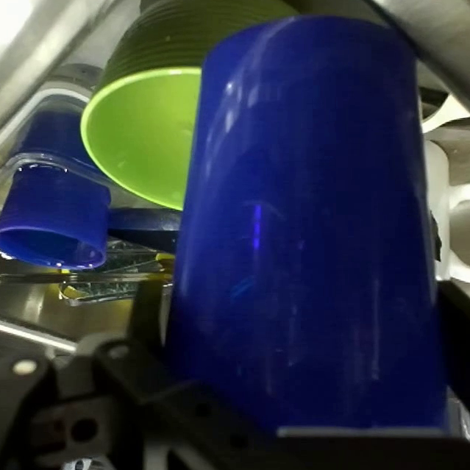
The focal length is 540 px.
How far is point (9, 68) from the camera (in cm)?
17.6
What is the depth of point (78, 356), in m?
0.122
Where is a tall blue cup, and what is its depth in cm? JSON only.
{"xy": [305, 163], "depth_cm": 13.1}
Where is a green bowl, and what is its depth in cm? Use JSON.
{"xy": [147, 134], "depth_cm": 30.8}
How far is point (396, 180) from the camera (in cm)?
13.3
